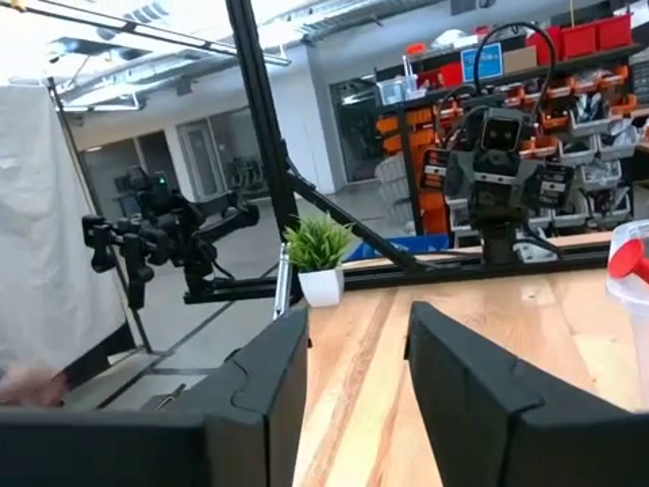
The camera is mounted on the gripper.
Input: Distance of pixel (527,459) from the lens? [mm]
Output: approximately 56 millimetres
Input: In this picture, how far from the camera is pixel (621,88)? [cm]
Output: approximately 198.8 centimetres
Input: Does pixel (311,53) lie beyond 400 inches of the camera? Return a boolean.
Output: false
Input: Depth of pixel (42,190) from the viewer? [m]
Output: approximately 2.252 metres
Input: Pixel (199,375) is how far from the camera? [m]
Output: approximately 2.384 metres
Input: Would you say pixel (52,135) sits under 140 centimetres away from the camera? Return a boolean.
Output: false
